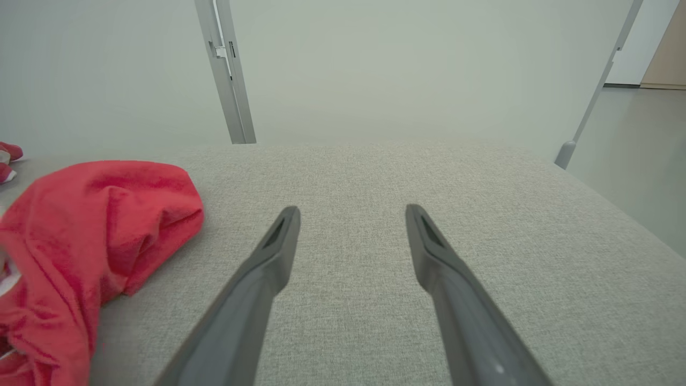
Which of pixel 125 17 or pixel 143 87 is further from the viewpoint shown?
pixel 143 87

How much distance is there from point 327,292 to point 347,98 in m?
0.598

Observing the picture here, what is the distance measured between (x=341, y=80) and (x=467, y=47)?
0.318 meters

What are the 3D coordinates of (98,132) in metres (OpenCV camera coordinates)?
(-0.701, -0.171, 0.737)

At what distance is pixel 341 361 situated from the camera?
0.554 feet

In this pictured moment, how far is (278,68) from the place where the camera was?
26.05 inches

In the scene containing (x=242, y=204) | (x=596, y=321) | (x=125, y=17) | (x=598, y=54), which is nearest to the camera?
(x=596, y=321)

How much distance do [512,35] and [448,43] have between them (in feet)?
0.509

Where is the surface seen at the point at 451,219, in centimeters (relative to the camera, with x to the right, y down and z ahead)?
(11.4, 2.9, 27.6)

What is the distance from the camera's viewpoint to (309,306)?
19.7cm

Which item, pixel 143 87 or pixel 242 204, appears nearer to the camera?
pixel 242 204

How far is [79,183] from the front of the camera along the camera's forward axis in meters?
0.187

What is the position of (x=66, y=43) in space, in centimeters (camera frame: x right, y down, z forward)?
(-67.8, -36.5, 60.8)

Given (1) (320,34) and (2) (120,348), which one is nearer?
(2) (120,348)

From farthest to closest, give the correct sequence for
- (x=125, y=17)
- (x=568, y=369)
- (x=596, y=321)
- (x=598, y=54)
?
(x=598, y=54)
(x=125, y=17)
(x=596, y=321)
(x=568, y=369)

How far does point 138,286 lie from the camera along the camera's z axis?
0.203 meters

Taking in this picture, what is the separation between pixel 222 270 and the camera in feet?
0.724

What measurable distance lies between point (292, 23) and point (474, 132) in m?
0.568

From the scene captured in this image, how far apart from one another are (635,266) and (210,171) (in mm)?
474

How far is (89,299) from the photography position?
0.157m

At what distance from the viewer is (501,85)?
2.281 feet

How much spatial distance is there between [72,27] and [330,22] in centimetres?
61.9

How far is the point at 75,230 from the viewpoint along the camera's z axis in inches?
6.70
